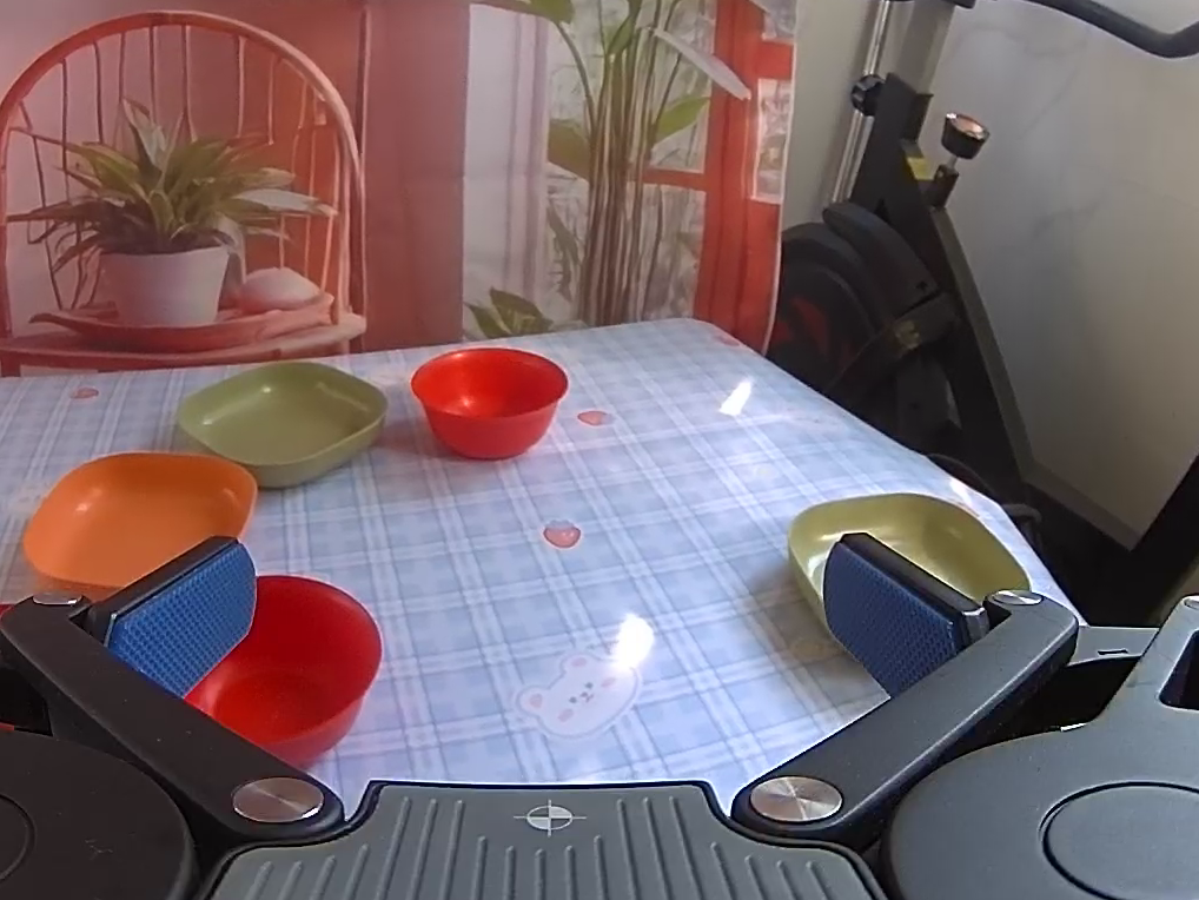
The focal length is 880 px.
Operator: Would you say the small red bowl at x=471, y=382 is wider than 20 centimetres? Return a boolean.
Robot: false
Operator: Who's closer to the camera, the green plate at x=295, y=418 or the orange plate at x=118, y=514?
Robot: Looking at the green plate at x=295, y=418 and the orange plate at x=118, y=514, what sits nearer the lens is the orange plate.
